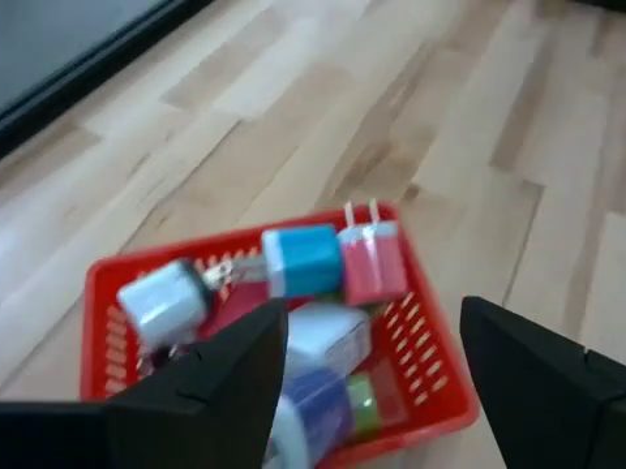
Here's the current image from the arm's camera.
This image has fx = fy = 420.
the red bin at pixel <110, 283> lateral offset from jaws (mm; positive means right) = -115
